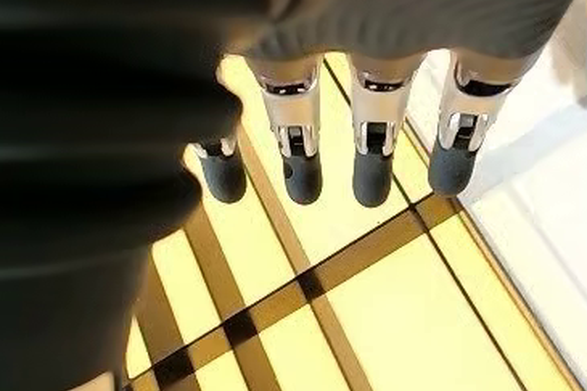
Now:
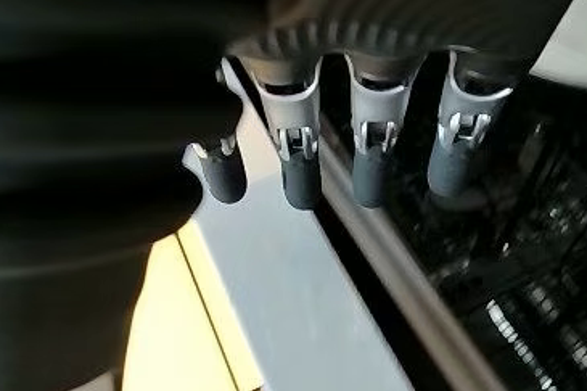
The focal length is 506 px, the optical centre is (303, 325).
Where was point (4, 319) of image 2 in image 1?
on the gripper
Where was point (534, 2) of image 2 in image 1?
on the gripper
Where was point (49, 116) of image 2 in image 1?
on the gripper
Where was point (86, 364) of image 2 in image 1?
on the gripper
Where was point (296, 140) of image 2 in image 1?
on the gripper
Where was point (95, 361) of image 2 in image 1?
on the gripper
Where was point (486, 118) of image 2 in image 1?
on the gripper
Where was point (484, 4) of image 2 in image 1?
on the gripper
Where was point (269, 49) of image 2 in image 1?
on the gripper
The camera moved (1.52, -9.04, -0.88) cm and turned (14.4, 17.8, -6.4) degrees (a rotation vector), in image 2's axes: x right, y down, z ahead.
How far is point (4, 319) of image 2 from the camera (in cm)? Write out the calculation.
Same point in image 1: it moves with the camera, so can't triangulate
Depth by eye: about 5.3 cm
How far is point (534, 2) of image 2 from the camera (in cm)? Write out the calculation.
Same point in image 1: it moves with the camera, so can't triangulate
Depth by eye: about 7.2 cm
